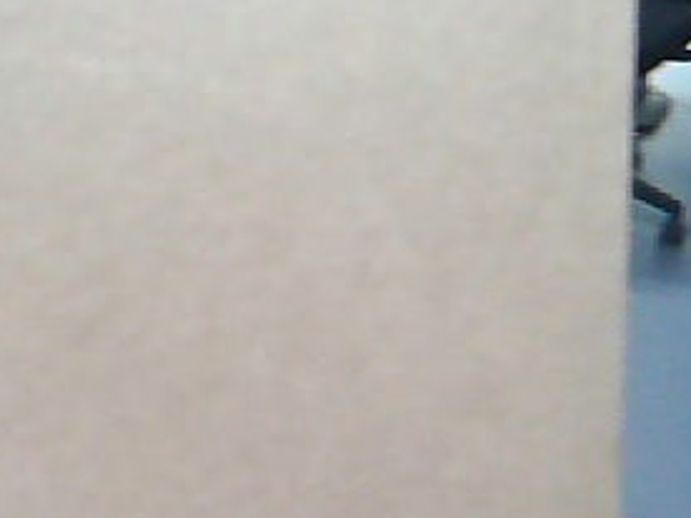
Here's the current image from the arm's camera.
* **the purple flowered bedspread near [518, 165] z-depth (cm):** Can't see any purple flowered bedspread
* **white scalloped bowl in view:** No
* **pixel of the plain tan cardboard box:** [261, 289]
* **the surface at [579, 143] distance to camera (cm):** 8.7
